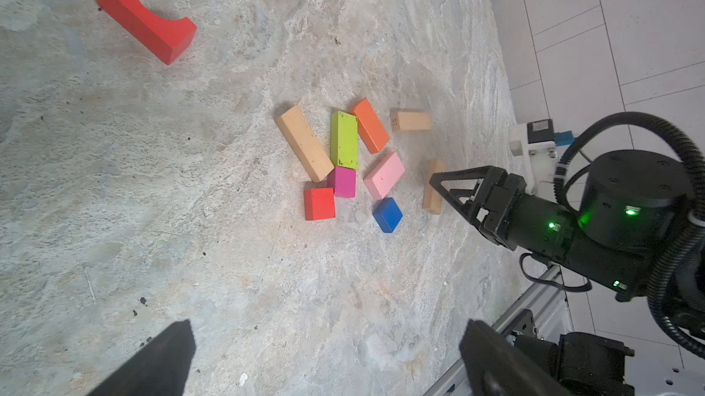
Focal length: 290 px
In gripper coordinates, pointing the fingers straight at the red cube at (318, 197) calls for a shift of 0.01 m to the left and 0.07 m down.
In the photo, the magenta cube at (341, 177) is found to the right of the gripper.
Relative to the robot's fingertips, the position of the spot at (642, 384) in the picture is lower.
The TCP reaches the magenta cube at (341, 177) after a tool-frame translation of 0.02 m to the right, 0.06 m down and 0.22 m forward.
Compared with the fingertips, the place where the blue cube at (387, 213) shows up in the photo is higher.
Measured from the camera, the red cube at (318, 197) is 0.30 m away.
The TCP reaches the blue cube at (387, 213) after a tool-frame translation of 0.08 m to the right, 0.12 m down and 0.23 m forward.
